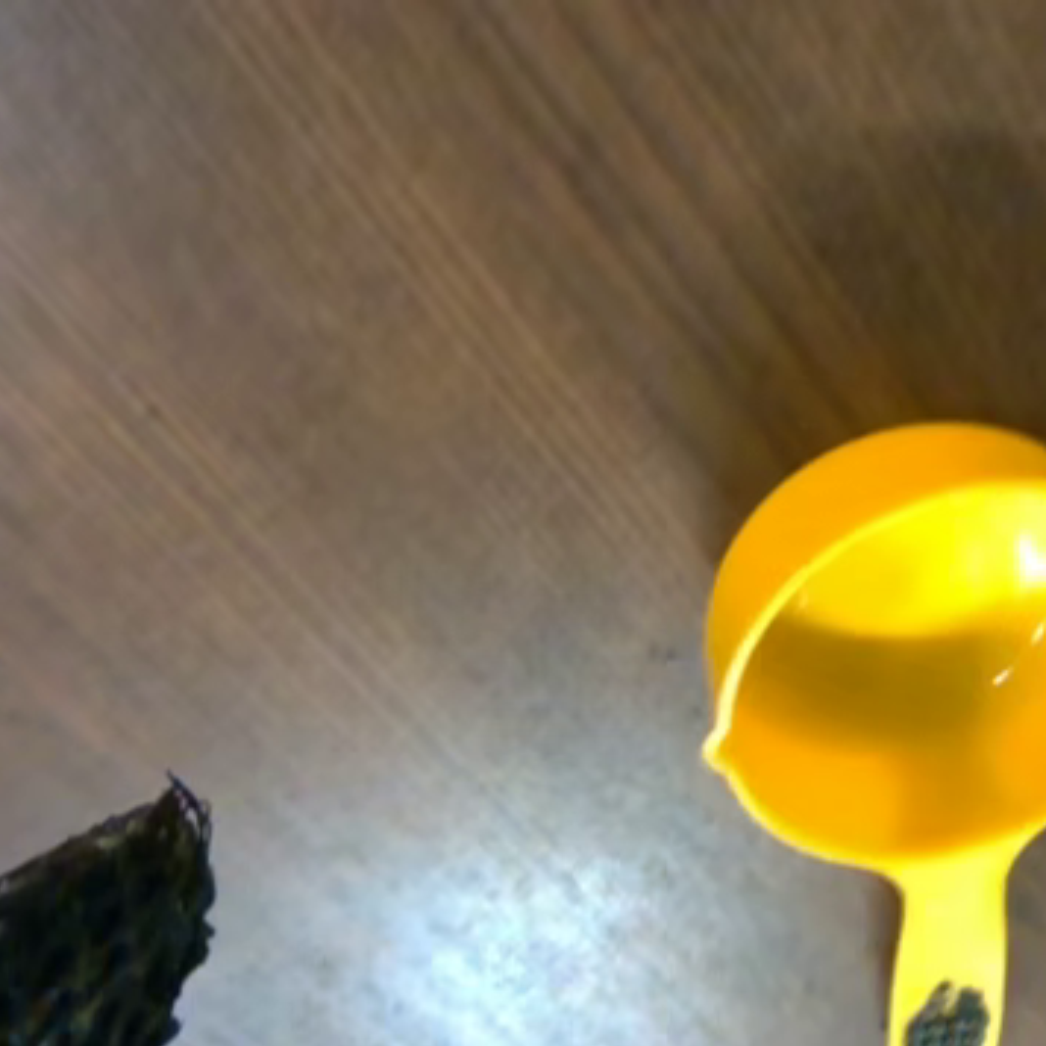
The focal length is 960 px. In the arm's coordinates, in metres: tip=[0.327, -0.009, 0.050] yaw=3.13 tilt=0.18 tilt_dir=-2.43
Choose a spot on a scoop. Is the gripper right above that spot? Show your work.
Scoop: pixel (947, 691)
Where the gripper would land: (612, 614)
Gap right in the picture ~ 0.053 m
Gap up in the picture ~ -0.013 m
Picture right, in the arm's axes = (cos(yaw), sin(yaw)) = (cos(3.13), sin(3.13)) = (-1.000, 0.012)
Picture up, in the arm's axes = (-sin(yaw), cos(yaw)) = (-0.012, -1.000)
Move = gap right * picture right + gap up * picture up = 0.053 * (-1.000, 0.012) + (-0.013) * (-0.012, -1.000) = (-0.053, 0.014) m
Goal = tip + move = (0.327, -0.009) + (-0.053, 0.014) = (0.274, 0.005) m
Distance to move = sqrt((-0.053)**2 + 0.014**2) = 0.055 m
Lined up (within 0.02 m)? 0.055 >= 0.02, so no
